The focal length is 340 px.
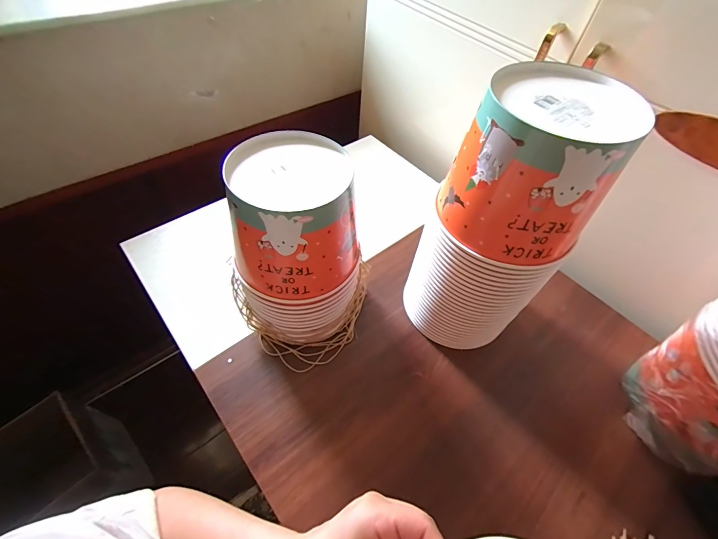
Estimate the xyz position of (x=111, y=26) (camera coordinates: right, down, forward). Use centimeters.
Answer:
(-42.3, -41.5, 57.6)

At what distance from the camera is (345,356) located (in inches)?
18.99

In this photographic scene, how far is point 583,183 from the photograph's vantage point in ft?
0.89

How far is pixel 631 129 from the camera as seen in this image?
0.27 metres

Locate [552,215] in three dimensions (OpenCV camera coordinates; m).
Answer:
(0.170, -0.048, 0.296)

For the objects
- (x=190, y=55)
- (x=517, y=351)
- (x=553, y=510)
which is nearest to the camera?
(x=553, y=510)

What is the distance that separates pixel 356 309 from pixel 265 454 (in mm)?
224

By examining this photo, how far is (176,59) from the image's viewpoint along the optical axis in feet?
2.43

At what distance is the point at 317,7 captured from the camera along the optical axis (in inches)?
33.84

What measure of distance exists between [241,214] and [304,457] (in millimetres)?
295

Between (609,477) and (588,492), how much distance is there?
0.125ft

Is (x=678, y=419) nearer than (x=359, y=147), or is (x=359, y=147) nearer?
(x=678, y=419)

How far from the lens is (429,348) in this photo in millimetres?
501

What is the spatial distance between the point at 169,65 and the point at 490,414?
933 mm

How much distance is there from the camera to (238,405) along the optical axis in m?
0.43

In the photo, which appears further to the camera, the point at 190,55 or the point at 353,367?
the point at 190,55

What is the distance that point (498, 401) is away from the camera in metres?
0.46

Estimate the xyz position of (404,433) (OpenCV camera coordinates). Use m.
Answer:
(0.058, 0.209, 0.431)

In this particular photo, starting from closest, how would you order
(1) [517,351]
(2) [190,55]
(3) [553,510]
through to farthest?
(3) [553,510], (1) [517,351], (2) [190,55]

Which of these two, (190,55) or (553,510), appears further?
(190,55)

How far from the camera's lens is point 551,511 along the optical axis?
1.282ft

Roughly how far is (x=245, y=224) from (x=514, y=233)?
0.26 m

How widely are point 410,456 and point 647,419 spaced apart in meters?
0.32
